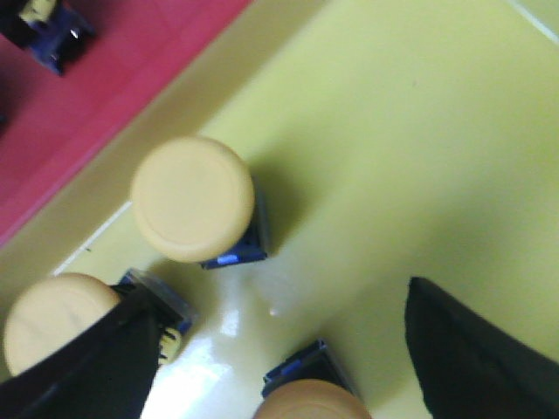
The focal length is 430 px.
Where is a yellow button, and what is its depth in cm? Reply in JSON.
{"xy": [193, 189], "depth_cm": 12.9}
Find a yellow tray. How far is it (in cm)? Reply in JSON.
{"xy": [393, 124], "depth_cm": 20.1}
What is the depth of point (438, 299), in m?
0.099
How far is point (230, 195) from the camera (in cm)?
12.8
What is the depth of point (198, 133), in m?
0.213
